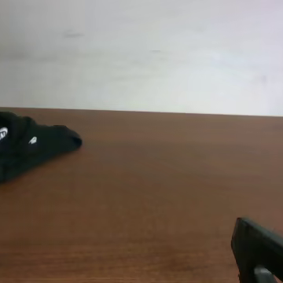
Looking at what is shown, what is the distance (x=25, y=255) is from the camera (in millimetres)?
259

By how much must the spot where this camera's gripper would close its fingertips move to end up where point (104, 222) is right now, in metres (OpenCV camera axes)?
(-0.034, 0.067, 0.219)

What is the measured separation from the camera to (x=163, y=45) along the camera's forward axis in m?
0.566

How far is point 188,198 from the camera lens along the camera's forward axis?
14.70 inches

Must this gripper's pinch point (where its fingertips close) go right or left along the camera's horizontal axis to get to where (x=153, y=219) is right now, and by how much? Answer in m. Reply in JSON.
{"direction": "right", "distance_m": 0.027}

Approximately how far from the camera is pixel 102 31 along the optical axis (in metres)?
0.530

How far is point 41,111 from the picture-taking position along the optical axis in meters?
0.564

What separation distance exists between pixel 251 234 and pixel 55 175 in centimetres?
33.5

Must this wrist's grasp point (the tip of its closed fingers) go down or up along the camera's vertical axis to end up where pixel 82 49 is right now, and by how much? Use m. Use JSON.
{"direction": "up", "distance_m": 0.234}

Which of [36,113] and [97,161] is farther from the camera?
[36,113]

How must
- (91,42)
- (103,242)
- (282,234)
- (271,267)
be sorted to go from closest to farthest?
(271,267), (103,242), (282,234), (91,42)

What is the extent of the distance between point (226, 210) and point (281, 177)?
0.483ft

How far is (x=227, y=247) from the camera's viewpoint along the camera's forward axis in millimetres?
309

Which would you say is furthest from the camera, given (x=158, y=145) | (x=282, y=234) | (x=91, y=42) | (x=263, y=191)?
(x=91, y=42)

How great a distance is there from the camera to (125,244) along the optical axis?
0.951 feet

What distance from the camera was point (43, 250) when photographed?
0.875ft

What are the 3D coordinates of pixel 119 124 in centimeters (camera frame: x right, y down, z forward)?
(-5.0, -3.8, 55.1)

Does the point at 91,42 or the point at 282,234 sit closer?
the point at 282,234

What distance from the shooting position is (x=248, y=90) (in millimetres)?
651

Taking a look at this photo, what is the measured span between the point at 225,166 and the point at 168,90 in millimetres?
243

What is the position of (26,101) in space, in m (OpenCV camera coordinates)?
(-0.272, -0.094, 0.576)

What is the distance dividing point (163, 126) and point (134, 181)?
0.207 metres

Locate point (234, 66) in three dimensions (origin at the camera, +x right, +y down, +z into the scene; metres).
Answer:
(0.210, -0.173, 0.615)

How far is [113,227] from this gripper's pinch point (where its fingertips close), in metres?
0.226

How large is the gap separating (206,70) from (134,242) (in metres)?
0.449

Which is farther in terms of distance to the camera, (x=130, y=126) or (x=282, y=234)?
(x=130, y=126)

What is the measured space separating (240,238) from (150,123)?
19.04 inches
